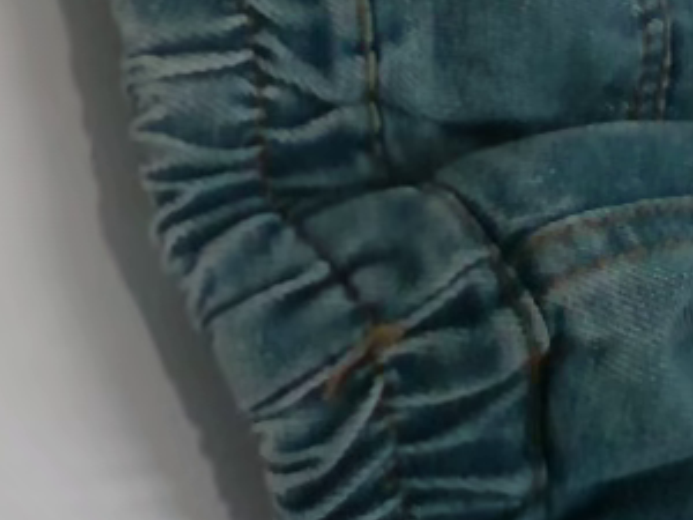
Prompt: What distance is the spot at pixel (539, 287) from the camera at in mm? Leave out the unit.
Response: 206

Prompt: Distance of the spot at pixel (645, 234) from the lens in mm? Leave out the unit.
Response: 217

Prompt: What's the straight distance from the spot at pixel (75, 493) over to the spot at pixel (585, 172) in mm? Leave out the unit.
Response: 90

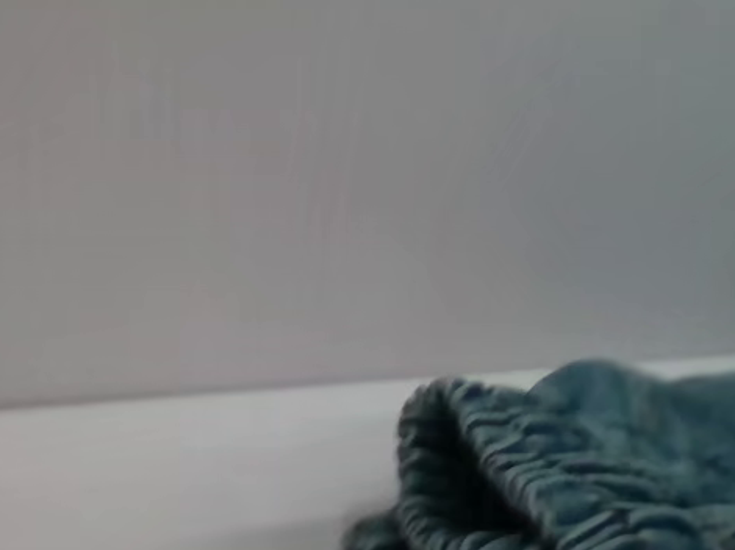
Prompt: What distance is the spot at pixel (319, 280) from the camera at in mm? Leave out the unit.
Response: 339

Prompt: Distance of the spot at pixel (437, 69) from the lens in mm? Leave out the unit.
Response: 316

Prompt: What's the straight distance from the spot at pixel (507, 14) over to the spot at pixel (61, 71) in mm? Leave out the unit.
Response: 142

